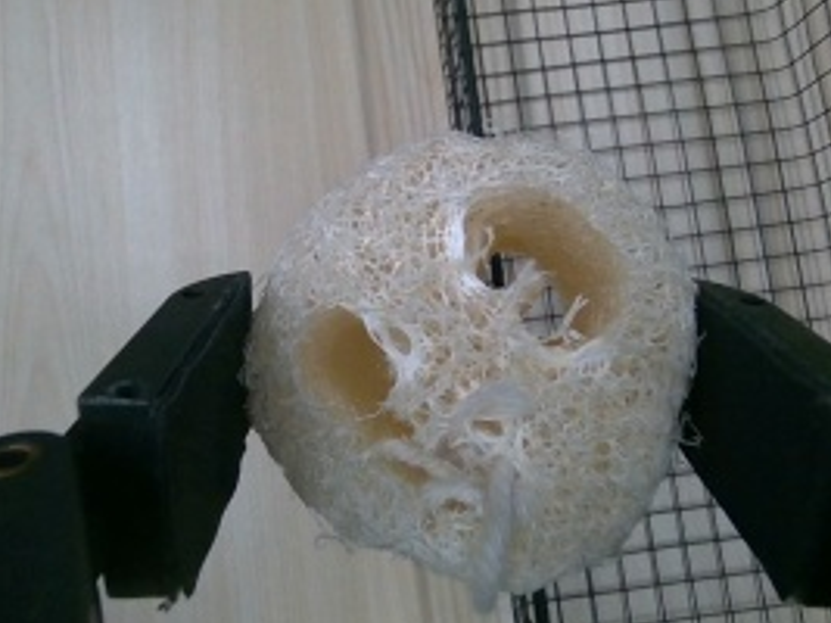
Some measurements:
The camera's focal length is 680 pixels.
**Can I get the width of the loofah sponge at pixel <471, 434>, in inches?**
2.2 inches

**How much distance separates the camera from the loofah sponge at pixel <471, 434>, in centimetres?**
7.8 centimetres

